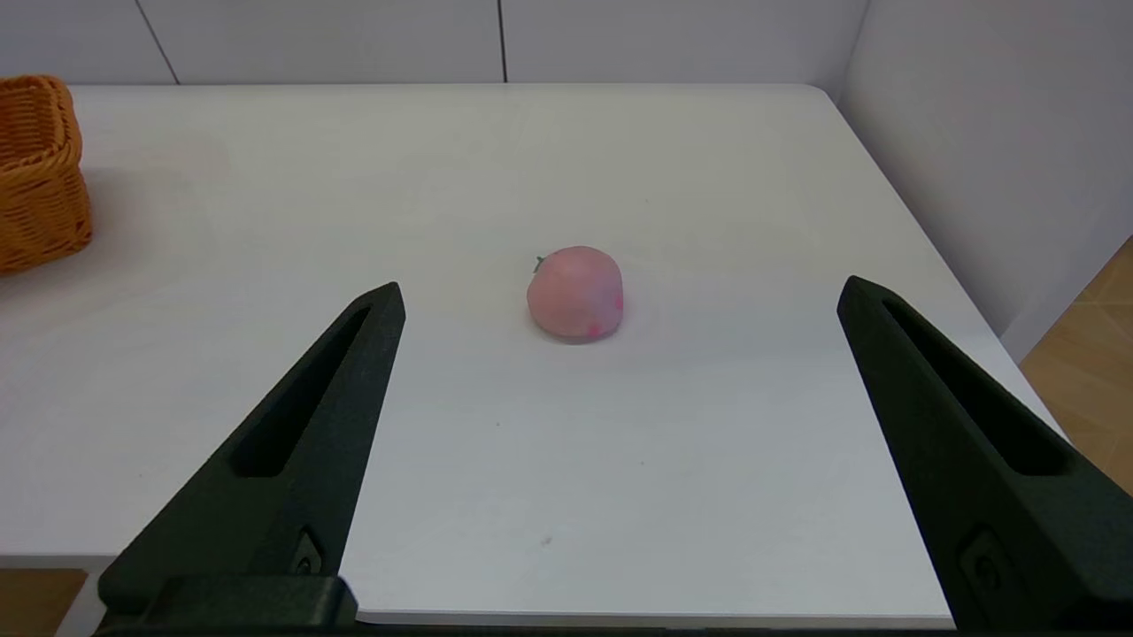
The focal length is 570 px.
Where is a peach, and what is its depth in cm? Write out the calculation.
Position in the image: (575, 293)
Endpoints: (527, 295), (624, 295)
Size in pixels = 624 − 527 = 97 px
Real size ≈ 6.1 cm
Depth = focal length × real size / size in pixels = 570 × 6.1 / 97 = 35.8 cm
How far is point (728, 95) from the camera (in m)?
0.637
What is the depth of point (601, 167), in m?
0.528
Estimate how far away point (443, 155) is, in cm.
55.1
